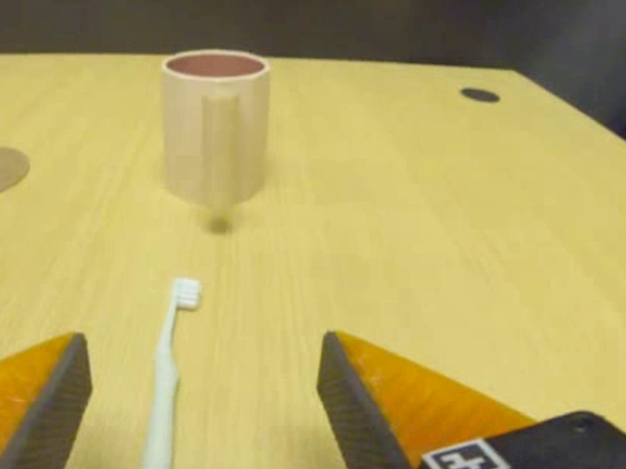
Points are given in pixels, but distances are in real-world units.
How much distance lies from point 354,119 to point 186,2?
326 mm

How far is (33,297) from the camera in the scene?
0.236 m

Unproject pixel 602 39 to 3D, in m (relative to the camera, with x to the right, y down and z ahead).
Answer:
(0.492, -0.310, 0.639)

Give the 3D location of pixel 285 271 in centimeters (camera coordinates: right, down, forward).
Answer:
(-1.5, 2.5, 28.7)

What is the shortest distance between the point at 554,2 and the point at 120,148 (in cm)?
65.9

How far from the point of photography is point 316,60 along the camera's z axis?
0.644m

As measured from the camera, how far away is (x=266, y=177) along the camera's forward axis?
0.375 meters

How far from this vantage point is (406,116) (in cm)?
50.1

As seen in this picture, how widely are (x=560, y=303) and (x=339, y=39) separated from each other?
0.528m

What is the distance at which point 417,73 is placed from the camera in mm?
636

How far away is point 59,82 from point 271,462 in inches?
20.96

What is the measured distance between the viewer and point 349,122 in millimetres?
475

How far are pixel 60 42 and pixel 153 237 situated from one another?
51.2cm

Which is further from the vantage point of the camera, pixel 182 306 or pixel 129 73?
pixel 129 73

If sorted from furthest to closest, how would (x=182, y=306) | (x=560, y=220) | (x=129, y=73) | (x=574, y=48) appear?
(x=574, y=48), (x=129, y=73), (x=560, y=220), (x=182, y=306)

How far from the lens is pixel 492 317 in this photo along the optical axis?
10.45 inches

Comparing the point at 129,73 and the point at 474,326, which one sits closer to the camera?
the point at 474,326

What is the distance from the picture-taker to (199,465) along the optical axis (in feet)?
0.581

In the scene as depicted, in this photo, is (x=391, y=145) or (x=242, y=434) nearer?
(x=242, y=434)

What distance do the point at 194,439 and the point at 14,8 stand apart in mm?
705

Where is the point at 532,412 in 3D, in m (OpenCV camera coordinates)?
(0.110, 0.103, 0.208)

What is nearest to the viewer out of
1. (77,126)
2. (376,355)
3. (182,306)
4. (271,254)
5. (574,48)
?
(376,355)

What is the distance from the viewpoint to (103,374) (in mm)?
206
